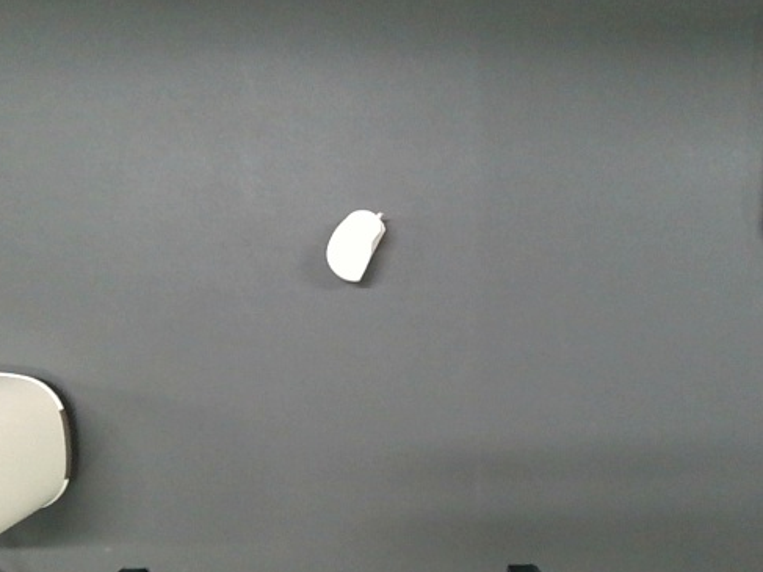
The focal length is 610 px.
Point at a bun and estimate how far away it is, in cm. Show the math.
Location: (354, 246)
Edge pixels: (337, 277), (369, 211)
Span in the image = sqrt((369 - 337)^2 + (277 - 211)^2) = 73 px
Real span ≈ 6.6 cm
Distance from the camera = focal length * real span / span in the image = 610 * 6.6 / 73 = 55.2 cm
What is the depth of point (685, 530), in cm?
60.2
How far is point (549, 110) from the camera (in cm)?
54.5
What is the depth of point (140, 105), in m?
0.554
